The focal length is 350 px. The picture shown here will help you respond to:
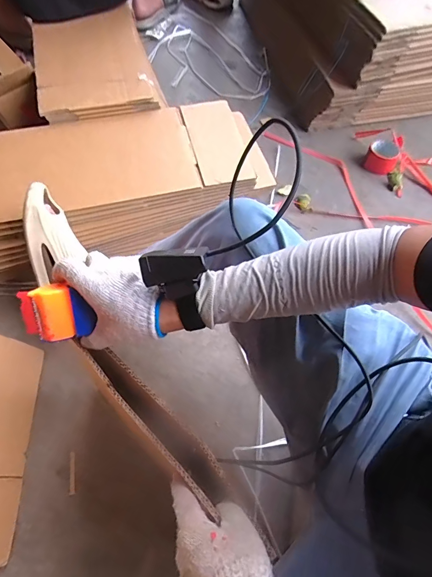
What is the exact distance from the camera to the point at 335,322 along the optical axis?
42.0 centimetres

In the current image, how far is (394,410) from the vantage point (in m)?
0.39

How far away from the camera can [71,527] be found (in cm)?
55.8

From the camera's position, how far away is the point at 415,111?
3.659ft

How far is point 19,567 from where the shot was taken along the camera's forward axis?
0.53 meters

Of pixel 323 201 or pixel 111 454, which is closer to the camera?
pixel 111 454

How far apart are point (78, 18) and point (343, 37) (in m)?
0.68

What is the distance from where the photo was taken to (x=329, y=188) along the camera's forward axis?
0.98 m

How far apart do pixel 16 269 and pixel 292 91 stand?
0.95 meters

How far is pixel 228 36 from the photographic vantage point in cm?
135.3

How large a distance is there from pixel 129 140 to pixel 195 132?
0.15 meters

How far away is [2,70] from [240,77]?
677 mm

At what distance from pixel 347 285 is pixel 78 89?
828 millimetres

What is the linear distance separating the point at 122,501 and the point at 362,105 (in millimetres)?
1158

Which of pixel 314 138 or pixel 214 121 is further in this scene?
pixel 314 138

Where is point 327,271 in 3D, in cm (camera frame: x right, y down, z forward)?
(11.0, -1.3, 34.3)

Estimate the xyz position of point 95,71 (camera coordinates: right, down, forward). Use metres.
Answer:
(-0.280, -0.494, 0.908)

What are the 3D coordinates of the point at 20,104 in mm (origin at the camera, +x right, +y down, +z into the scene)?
(-475, -435, 935)

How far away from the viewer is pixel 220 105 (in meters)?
0.90

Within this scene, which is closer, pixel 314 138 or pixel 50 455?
pixel 50 455

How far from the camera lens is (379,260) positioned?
330 millimetres

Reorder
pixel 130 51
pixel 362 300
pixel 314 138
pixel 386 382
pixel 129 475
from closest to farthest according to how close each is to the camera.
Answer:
pixel 362 300 → pixel 386 382 → pixel 129 475 → pixel 130 51 → pixel 314 138

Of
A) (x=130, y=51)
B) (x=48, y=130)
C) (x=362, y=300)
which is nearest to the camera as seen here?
(x=362, y=300)
